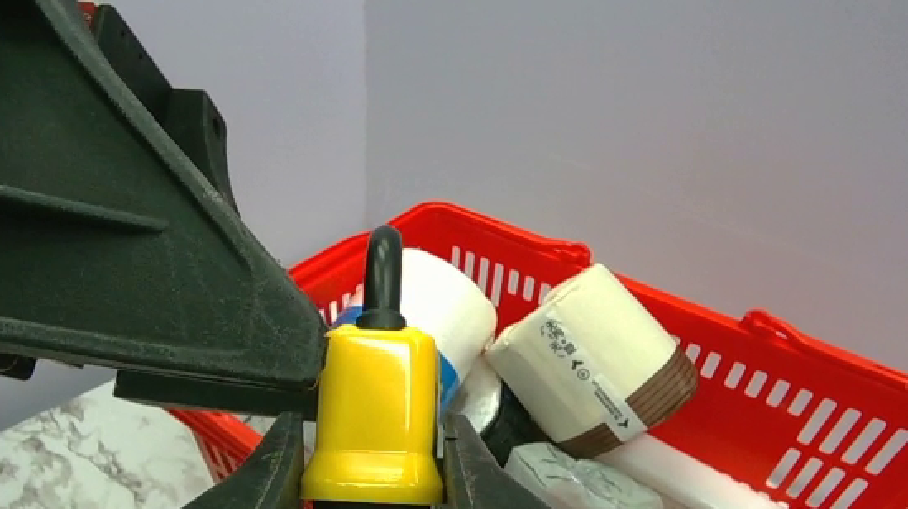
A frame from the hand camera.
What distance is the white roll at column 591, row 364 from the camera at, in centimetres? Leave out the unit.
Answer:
43.9
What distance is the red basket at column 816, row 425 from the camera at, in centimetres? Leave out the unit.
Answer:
46.6
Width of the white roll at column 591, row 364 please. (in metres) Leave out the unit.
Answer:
0.111
